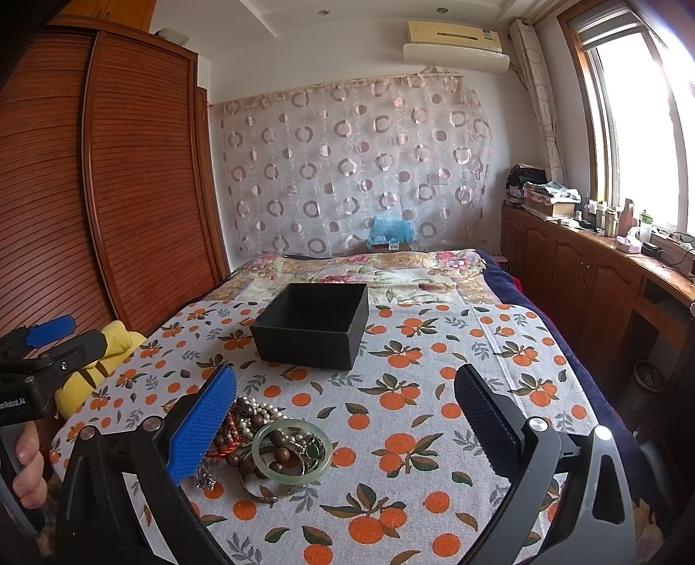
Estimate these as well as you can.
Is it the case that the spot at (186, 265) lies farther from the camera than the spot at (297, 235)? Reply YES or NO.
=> NO
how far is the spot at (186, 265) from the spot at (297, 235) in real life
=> about 1.20 m
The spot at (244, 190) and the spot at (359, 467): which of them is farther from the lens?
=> the spot at (244, 190)
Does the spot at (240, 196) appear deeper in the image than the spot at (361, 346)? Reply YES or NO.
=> YES
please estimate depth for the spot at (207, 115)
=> about 1.76 m
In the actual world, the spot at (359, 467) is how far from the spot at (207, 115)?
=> about 2.65 m
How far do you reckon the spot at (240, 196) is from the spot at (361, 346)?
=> about 2.21 m
